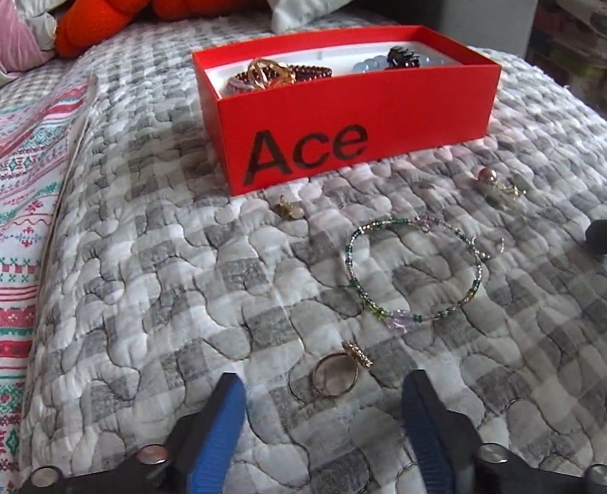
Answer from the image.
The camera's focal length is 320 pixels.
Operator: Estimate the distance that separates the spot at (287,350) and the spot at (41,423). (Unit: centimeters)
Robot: Best guess: 11.8 cm.
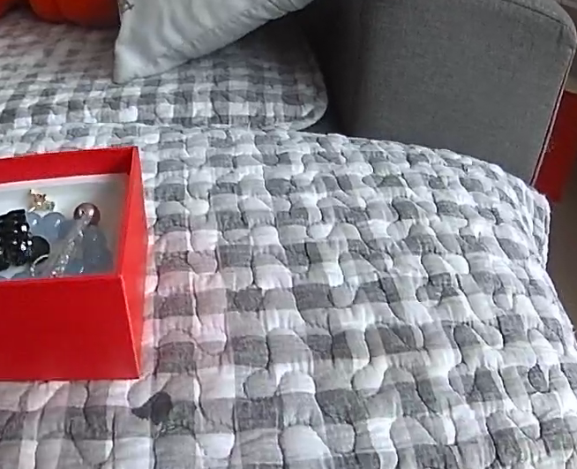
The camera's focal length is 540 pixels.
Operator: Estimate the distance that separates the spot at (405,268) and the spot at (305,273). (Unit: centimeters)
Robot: Best guess: 5.4 cm.
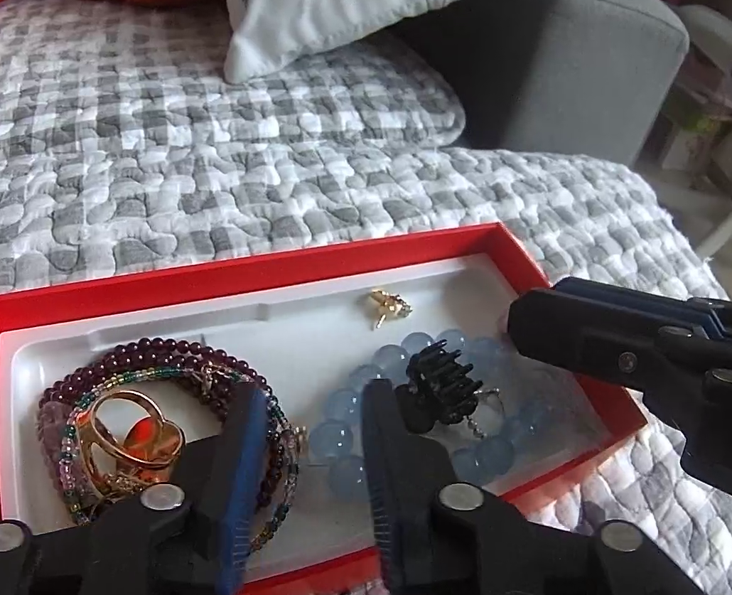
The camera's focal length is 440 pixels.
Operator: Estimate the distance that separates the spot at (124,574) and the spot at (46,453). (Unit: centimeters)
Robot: Best guess: 7.0 cm.
